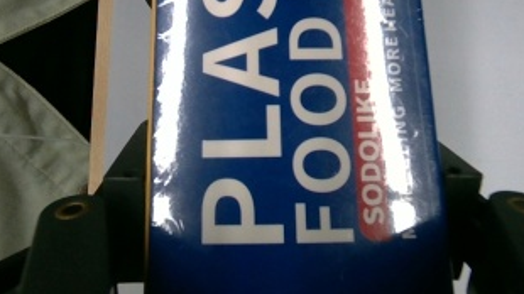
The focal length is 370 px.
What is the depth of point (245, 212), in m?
0.066
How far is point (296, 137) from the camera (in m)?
0.069
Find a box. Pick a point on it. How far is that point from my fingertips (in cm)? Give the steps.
Where the fingertips would meet: at (270, 132), depth ~ 11.2 cm
Box: at (298, 208), depth ~ 6.6 cm
Forward = object depth - fingertip depth = 6.6 - 11.2 = -4.6 cm
Right of the fingertips ~ 0.1 cm
Down from the fingertips ~ 1.1 cm
Distance = sqrt(forward**2 + right**2 + down**2) = sqrt((-4.6)**2 + 0.1**2 + 1.1**2) = 4.7 cm
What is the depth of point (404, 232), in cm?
6.4
